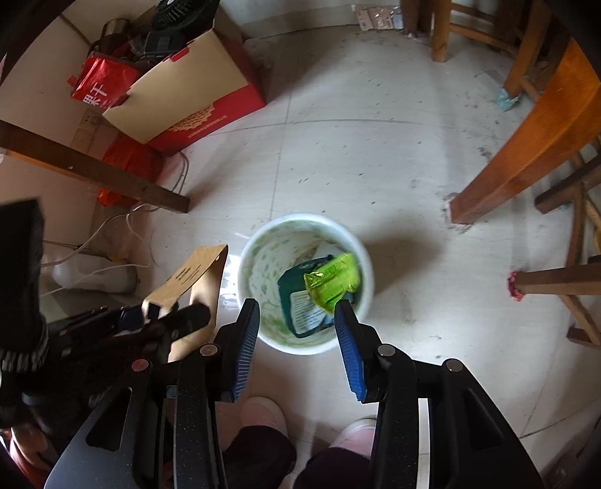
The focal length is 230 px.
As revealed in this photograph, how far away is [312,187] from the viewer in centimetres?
49.0

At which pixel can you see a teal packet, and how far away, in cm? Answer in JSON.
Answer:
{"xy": [301, 304], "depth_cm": 31.7}

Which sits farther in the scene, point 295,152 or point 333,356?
point 295,152

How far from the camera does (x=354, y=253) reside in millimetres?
282

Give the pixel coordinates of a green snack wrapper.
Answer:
(334, 280)

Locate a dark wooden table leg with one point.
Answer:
[96,173]

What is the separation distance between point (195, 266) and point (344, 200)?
35.4 cm

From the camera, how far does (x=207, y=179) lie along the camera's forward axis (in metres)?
0.577

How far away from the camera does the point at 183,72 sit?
1.161 ft

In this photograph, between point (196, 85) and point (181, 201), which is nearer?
point (196, 85)

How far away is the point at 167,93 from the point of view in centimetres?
39.4

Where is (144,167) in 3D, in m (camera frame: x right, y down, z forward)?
(-0.492, -0.248, 0.588)

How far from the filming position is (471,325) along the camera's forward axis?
0.356m

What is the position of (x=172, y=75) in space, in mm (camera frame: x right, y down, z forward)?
(-276, -372, 351)

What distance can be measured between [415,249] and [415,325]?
0.149m

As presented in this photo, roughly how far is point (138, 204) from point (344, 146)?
0.677 meters

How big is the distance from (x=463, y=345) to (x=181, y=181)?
0.826 m

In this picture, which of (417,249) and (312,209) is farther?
(312,209)

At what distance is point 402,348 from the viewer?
392 mm

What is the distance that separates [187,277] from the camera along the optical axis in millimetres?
169
